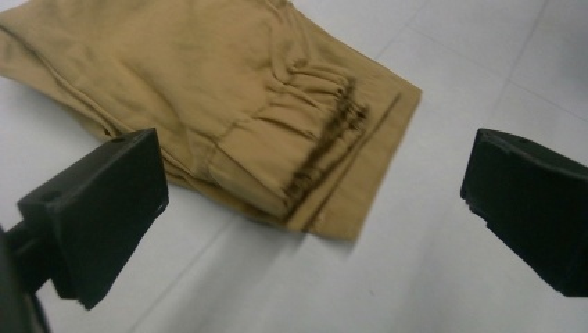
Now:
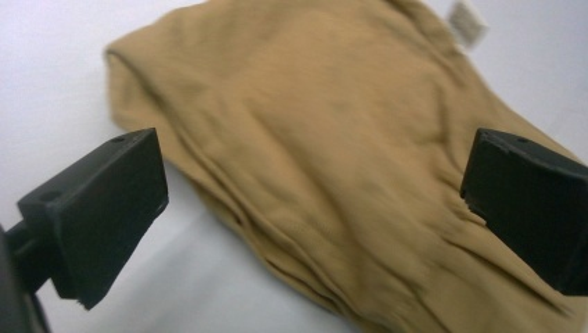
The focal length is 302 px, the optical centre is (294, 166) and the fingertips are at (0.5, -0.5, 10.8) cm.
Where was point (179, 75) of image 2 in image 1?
[49, 34]
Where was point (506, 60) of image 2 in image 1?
[345, 10]
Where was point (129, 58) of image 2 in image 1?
[6, 26]
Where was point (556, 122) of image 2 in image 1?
[383, 50]
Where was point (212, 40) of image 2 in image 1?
[86, 12]
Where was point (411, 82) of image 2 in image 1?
[250, 27]
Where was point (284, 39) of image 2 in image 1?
[150, 8]
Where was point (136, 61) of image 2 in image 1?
[12, 27]
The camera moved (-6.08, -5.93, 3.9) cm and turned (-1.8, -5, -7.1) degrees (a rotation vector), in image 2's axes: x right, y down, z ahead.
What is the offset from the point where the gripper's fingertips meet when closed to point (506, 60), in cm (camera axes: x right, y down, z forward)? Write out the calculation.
In image 1: (345, 10)
Lens distortion: small
Corrected for the turn = (345, 10) rotated by (1.8, 5, 7.1) degrees = (394, 4)
Parallax in x = 394 − 506 = -112 px
Pixels from centre = 394 − 294 = 100 px
Depth = (focal length × move right − pixels from centre × move ahead) / parallax = (302 × (-6.08) − 100 × 3.9) / (-112) = (-1836.16 − 390) / (-112) = -2226.16 / (-112) = 19.9 cm
Right of the camera ≈ 14.2 cm
Down from the camera ≈ -7.1 cm
From the fingertips = (right, down, depth) − fingertips = (14.2, -7.1, 19.9) − (0.5, -0.5, 10.8) = (13.7, -6.6, 9.1) cm
Between the fingers? no
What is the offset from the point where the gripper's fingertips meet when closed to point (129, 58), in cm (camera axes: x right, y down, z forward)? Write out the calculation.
In image 1: (6, 26)
Lens distortion: too large to triangulate
Depth ≈ 11.7 cm
Right of the camera = (x − centre x) × depth / focal length = (129 − 294) × 11.7 / 302 = -6.4 cm
Down from the camera = (y − centre y) × depth / focal length = (58 − 166) × 11.7 / 302 = -4.2 cm
From the fingertips = (right, down, depth) − fingertips = (-6.4, -4.2, 11.7) − (0.5, -0.5, 10.8) = (-6.9, -3.7, 0.9) cm
Between the fingers? no
